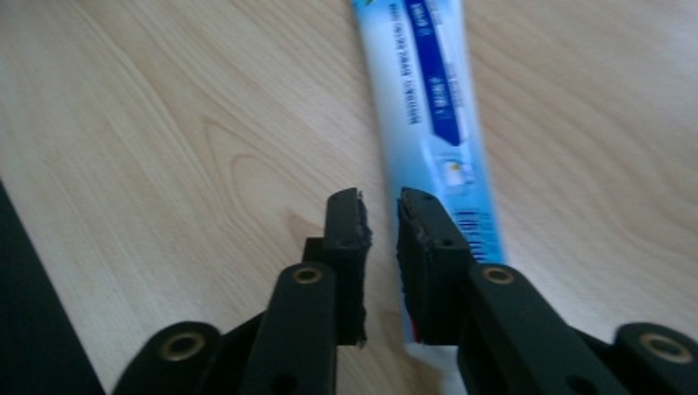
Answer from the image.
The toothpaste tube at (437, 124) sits 141 mm from the camera.
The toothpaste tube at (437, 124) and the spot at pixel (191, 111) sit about 127 mm from each other.
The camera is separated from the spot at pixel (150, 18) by 215 mm.
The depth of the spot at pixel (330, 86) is 183 mm.
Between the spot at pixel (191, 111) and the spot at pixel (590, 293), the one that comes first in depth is the spot at pixel (590, 293).
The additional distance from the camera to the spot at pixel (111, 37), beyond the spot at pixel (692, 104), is 55 mm.
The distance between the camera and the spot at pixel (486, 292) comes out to 66 mm.
